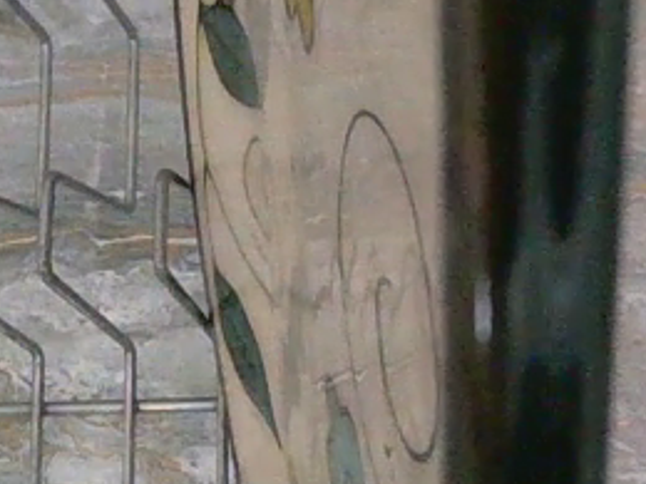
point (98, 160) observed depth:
12.7 in
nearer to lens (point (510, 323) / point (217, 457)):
point (510, 323)
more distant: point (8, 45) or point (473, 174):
point (8, 45)
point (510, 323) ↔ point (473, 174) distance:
0.3 in
